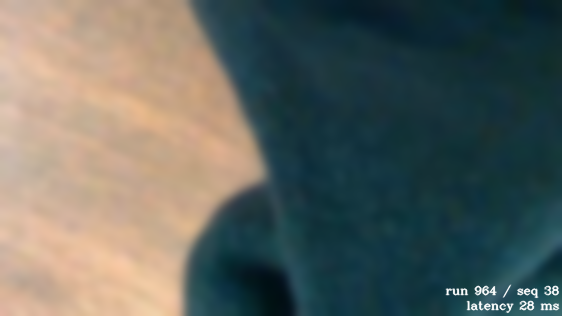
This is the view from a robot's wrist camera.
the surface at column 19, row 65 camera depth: 25.7 centimeters
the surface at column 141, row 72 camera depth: 25.9 centimeters
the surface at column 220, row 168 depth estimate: 26.9 centimeters
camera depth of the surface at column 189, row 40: 25.7 centimeters
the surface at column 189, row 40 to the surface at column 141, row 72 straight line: 2.1 centimeters
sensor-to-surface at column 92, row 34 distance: 25.6 centimeters
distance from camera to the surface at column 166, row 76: 26.0 centimeters
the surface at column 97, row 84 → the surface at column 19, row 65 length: 2.8 centimeters
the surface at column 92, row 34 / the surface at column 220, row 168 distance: 6.9 centimeters
